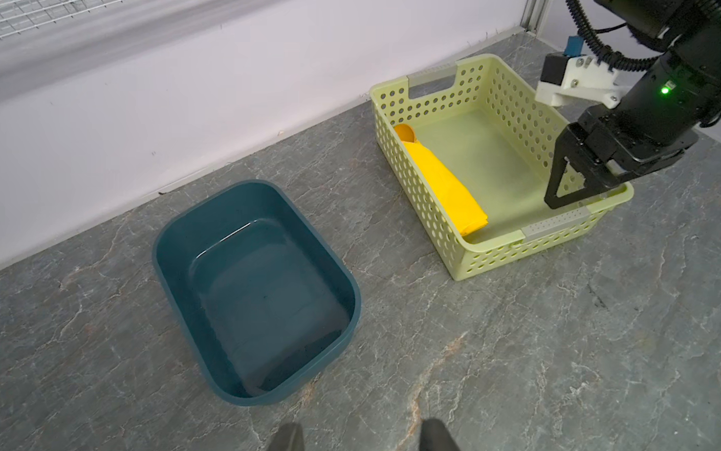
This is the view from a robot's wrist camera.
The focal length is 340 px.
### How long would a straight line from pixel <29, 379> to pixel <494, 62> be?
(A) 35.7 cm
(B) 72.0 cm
B

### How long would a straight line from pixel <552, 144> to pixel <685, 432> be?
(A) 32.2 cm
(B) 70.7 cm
A

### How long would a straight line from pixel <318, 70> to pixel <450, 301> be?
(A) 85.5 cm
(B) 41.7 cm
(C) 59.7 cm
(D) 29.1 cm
B

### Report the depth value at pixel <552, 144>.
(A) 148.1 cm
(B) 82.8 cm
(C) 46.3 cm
C

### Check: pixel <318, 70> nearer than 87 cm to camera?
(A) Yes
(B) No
A

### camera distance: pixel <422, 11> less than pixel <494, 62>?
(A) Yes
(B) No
B

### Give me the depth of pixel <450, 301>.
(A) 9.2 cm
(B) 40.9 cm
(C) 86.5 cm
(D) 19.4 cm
B

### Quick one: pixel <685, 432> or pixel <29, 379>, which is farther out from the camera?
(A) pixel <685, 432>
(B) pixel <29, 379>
B

